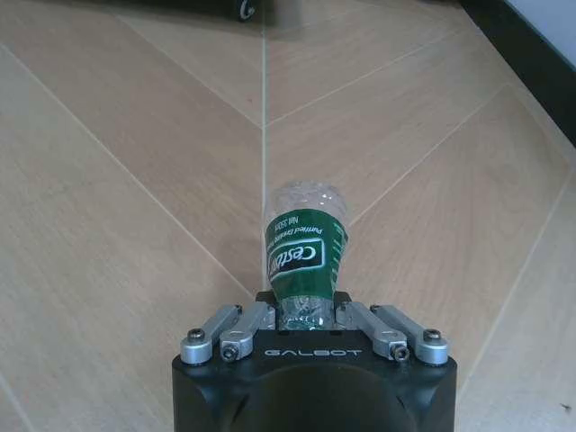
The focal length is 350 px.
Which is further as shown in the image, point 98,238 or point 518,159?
point 518,159

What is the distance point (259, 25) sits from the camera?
0.498 metres

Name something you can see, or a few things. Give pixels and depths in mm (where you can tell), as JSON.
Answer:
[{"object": "herringbone wood floor", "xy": [118, 180], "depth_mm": 292}, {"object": "green-labelled plastic bottle", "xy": [305, 257]}]

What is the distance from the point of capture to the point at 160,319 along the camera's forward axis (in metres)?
0.233

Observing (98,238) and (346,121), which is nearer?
(98,238)

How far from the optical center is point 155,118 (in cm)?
34.4

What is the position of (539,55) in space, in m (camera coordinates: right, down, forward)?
(0.400, -0.256, 0.547)

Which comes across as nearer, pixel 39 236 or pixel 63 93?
pixel 39 236

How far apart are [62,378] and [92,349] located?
20 mm

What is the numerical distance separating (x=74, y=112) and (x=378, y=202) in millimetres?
299

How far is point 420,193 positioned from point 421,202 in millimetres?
14

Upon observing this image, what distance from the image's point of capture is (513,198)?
1.262 feet

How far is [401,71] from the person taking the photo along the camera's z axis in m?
0.508

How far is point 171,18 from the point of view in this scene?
0.461 m

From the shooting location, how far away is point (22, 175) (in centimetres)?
27.6

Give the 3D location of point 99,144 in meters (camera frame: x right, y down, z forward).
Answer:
(-0.164, -0.066, 0.311)

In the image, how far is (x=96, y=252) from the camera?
0.822 ft

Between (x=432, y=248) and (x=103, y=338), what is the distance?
0.270 metres
